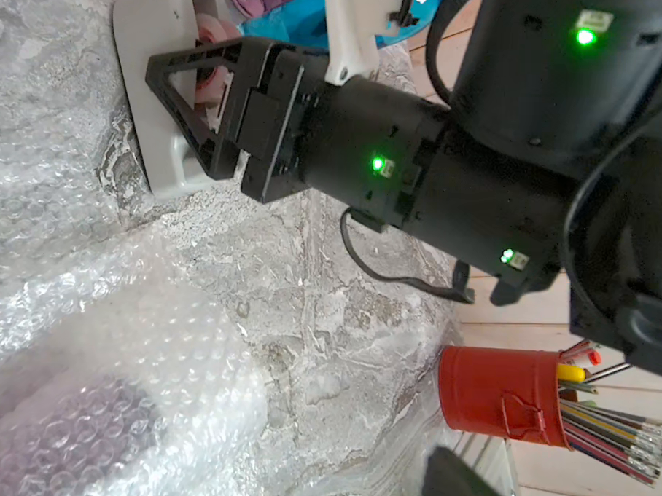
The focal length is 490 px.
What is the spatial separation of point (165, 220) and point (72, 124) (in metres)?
0.078

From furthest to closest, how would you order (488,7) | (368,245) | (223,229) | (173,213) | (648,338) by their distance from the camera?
1. (368,245)
2. (223,229)
3. (173,213)
4. (648,338)
5. (488,7)

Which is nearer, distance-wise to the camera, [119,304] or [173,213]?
[119,304]

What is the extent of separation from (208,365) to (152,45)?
0.165 m

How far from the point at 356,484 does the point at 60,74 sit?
1.254 feet

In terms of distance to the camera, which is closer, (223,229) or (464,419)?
(223,229)

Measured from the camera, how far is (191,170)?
0.265 metres

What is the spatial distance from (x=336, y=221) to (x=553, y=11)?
32.0 centimetres

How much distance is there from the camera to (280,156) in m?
0.217

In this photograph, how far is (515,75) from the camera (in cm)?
16.1

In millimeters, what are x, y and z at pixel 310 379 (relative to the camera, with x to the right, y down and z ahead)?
(-21, 96, 406)

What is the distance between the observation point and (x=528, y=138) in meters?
0.171

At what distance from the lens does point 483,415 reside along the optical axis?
1.972 feet

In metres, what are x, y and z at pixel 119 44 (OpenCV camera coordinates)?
(-0.122, -0.111, 0.257)

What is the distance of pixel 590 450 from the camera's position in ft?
1.885

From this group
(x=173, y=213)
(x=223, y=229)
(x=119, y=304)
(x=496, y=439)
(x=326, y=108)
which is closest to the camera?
(x=326, y=108)

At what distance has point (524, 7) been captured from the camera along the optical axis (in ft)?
0.496

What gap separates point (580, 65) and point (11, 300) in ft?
0.754

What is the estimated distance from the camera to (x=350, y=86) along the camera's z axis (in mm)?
223

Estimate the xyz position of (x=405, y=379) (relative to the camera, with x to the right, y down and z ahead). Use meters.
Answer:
(0.065, 0.121, 0.546)

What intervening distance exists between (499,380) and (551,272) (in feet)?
1.385

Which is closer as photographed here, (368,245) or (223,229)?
(223,229)

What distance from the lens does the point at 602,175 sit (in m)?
0.176
